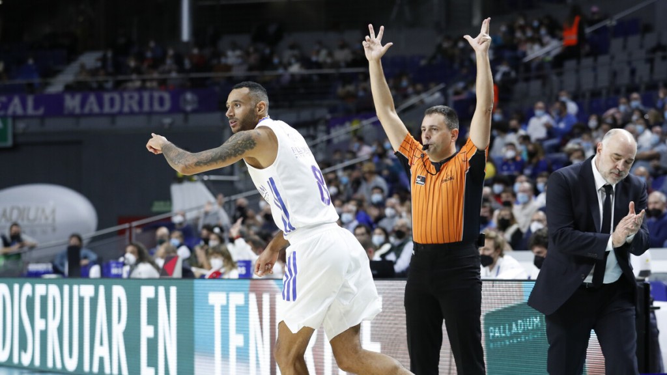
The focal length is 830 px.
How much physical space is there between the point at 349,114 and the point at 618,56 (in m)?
6.71

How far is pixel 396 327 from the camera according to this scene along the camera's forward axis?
21.0 ft

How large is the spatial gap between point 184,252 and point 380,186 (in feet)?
13.1

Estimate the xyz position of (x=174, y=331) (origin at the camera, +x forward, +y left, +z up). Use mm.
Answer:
(7859, 1507, -1364)

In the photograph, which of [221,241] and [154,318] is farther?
[221,241]

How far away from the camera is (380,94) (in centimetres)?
525

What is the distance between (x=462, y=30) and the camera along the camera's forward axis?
87.2 feet

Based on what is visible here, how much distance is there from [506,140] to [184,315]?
959cm

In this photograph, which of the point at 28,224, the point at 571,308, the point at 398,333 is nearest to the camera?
the point at 571,308

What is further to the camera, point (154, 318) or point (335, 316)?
point (154, 318)

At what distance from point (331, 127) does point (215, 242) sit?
772 centimetres

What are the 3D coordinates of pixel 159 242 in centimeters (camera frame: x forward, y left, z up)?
(1570, 331, -104)

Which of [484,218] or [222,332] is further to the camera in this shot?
[484,218]

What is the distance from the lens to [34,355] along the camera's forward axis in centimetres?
953

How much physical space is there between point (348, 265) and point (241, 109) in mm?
1096

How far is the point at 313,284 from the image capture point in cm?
461

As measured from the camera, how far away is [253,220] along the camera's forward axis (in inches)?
598

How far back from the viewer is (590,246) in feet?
14.6

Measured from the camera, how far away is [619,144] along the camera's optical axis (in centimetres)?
442

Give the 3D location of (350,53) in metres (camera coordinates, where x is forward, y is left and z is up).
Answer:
(26.08, -0.54, 4.24)

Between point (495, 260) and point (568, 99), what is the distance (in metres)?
9.25

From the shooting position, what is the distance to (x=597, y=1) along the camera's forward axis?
80.7 ft

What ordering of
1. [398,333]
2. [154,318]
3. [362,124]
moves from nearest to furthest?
[398,333] < [154,318] < [362,124]
